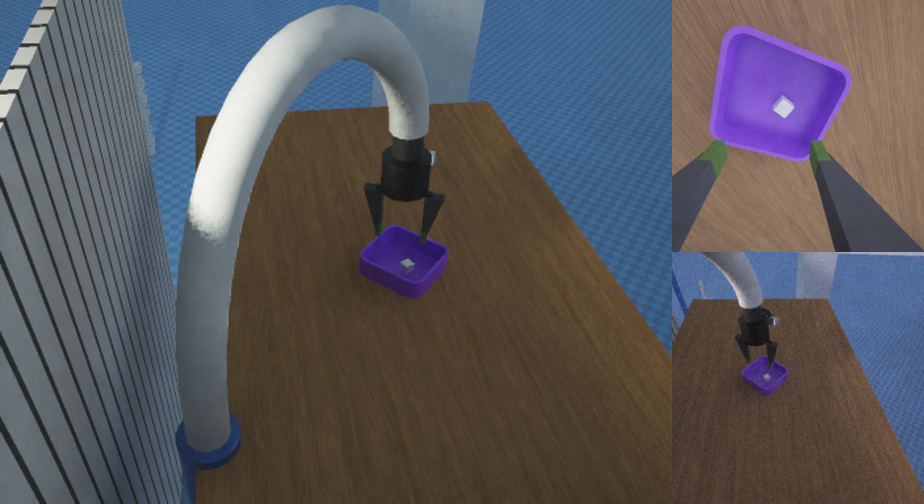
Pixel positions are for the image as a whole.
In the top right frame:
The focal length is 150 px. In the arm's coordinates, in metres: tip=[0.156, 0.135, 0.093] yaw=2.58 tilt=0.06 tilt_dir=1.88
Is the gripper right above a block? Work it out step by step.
Block: at (783, 106)
Spot straight below the gripper: (770, 111)
Error right in the picture ≈ 0.017 m
Error up in the picture ≈ 0.014 m
Picture right, in the arm's axes = (cos(yaw), sin(yaw)) = (cos(2.58), sin(2.58)) = (-0.846, 0.533)
Picture up, in the arm's axes = (-sin(yaw), cos(yaw)) = (-0.533, -0.846)
Move = error right × picture right + error up × picture up = 0.017 × (-0.846, 0.533) + 0.014 × (-0.533, -0.846) = (-0.022, -0.003) m
Target = tip + move = (0.156, 0.135) + (-0.022, -0.003) = (0.134, 0.132) m
Distance to move = √((-0.022)² + (-0.003)²) = 0.022 m
Lined up (within 0.02 m)? 0.022 ≥ 0.02, so no
